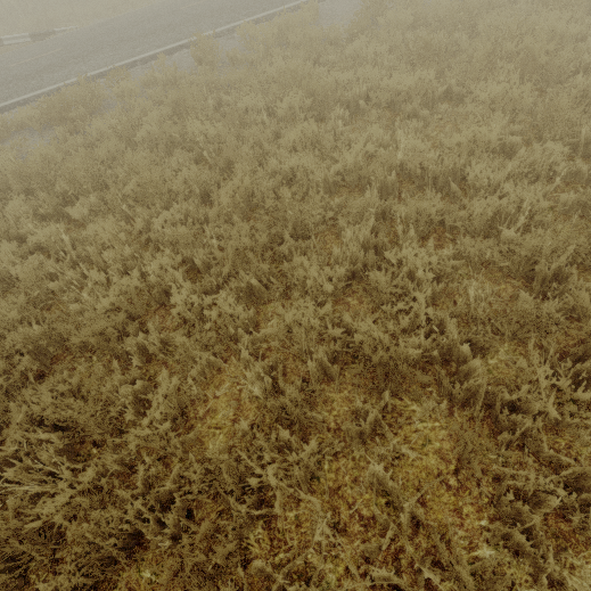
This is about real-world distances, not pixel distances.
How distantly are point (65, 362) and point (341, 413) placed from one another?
9.17ft

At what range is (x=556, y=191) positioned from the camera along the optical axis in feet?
13.8

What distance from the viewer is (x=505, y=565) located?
2.22 m

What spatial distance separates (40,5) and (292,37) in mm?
19224

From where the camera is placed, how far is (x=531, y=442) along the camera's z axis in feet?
8.37

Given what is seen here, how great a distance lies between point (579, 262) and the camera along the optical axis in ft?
10.6

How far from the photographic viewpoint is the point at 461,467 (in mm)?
2582

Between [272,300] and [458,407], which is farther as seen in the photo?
[272,300]

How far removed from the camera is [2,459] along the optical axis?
2.87m

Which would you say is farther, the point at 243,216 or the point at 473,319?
the point at 243,216

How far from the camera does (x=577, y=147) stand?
4.47 m

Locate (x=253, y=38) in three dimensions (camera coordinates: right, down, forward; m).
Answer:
(-1.02, -6.10, 8.63)

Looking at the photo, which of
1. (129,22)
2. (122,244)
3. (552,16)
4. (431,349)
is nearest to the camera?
(431,349)

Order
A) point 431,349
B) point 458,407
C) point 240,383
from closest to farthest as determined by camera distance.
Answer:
1. point 458,407
2. point 431,349
3. point 240,383

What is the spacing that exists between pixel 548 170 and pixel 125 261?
4.99 meters

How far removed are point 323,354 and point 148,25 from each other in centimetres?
1335

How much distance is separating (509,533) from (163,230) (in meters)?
4.33

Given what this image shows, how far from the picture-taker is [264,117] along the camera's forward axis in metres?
5.80

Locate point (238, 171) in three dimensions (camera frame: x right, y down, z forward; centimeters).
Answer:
(-70, -150, 438)

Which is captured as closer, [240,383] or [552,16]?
[240,383]

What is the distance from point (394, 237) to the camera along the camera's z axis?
4144mm

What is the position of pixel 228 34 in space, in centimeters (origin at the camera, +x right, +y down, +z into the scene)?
(-187, -714, 993)

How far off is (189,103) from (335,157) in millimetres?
2991
